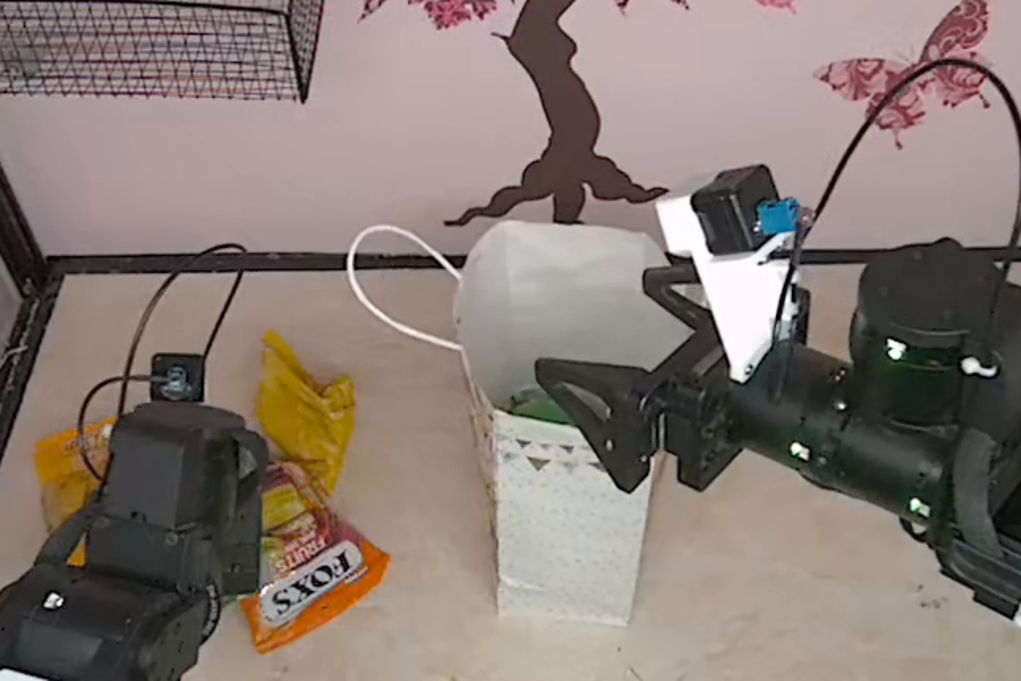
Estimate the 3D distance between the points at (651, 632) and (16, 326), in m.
0.77
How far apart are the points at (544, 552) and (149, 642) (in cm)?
40.8
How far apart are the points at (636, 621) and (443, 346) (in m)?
0.31
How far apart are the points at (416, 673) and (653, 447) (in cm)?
48.3
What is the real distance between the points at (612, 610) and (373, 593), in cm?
20.9
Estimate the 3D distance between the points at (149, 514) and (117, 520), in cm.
1.7
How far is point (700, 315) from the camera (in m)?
0.63
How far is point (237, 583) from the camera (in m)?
0.71
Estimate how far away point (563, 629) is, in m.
0.97
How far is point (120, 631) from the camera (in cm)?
51.6
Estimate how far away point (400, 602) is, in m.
0.99
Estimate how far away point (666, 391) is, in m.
0.53
